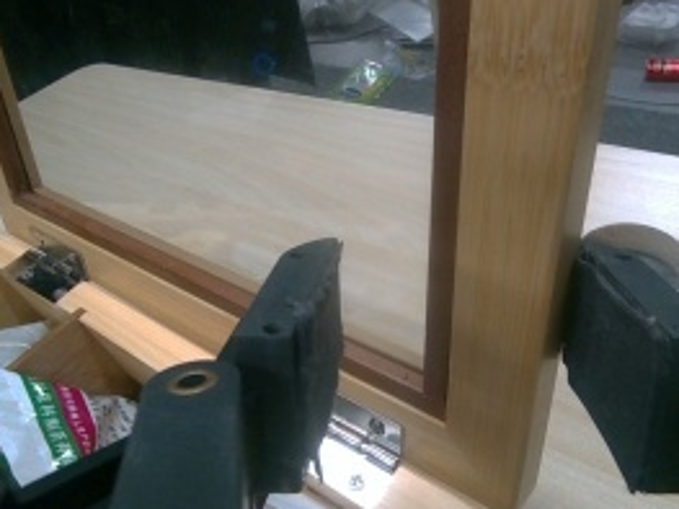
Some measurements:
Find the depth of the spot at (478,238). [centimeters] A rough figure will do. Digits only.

8

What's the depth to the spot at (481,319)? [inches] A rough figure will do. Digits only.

4

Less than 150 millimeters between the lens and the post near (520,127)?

yes

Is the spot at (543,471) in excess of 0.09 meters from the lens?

yes

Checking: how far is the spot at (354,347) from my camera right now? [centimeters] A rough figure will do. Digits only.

13

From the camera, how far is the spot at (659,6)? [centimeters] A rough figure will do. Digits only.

160

